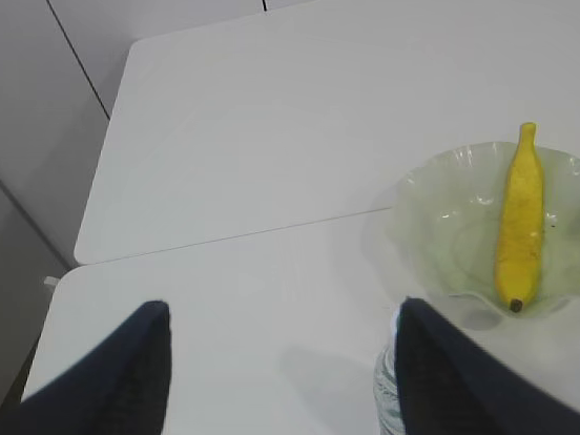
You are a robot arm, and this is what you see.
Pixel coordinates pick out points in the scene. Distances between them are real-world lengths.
The distance of the point at (265,126) from the point at (5,138) is about 75.8 cm.
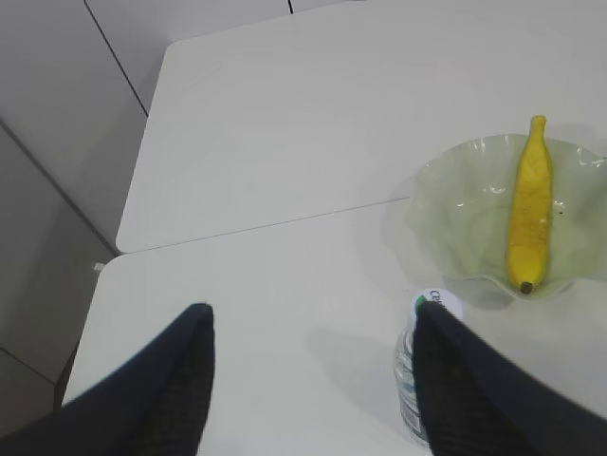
The distance of the point at (121,234) from the point at (156,127) is about 24.3 cm.
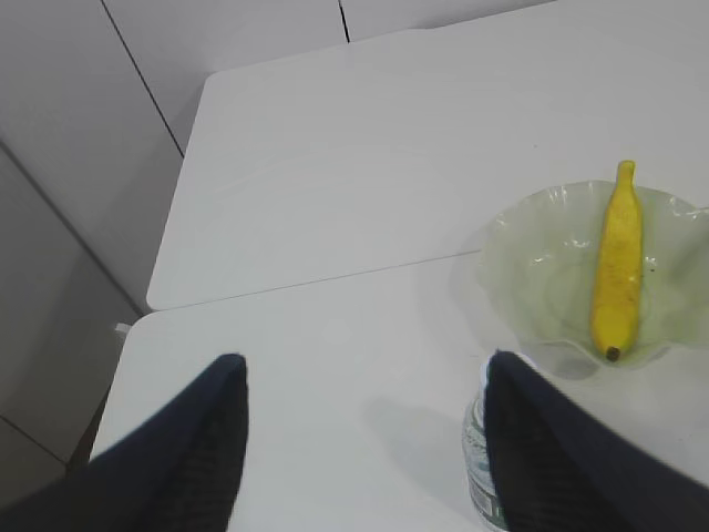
The distance of the point at (84,508) from the point at (30,337) is about 128.7 cm.
